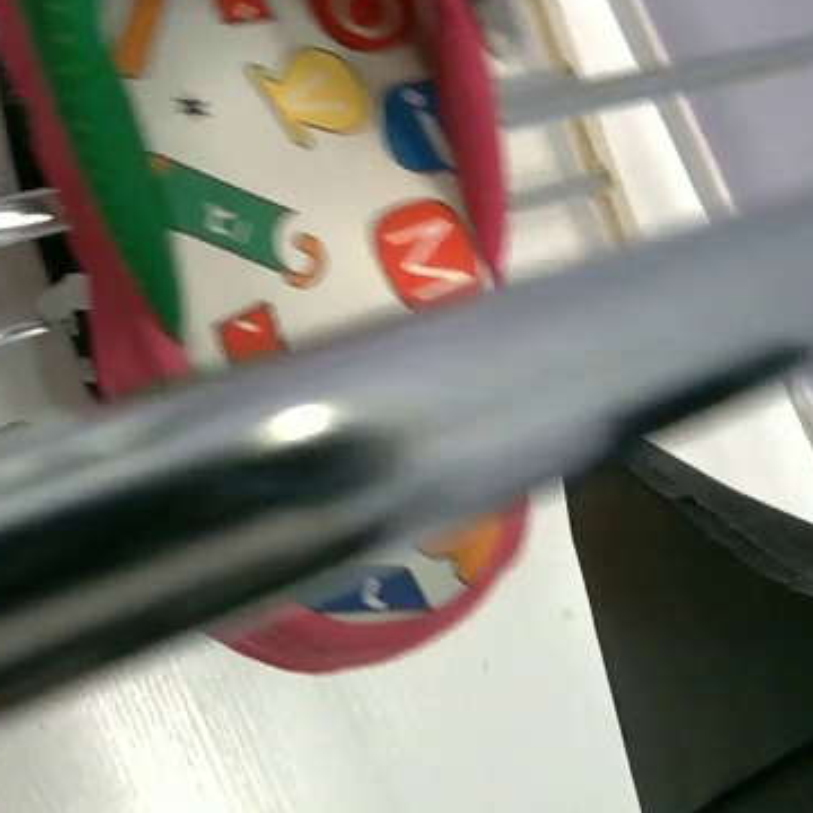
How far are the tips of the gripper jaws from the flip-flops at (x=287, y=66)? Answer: The gap is 7.4 cm.
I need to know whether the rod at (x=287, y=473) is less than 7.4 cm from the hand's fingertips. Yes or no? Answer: yes
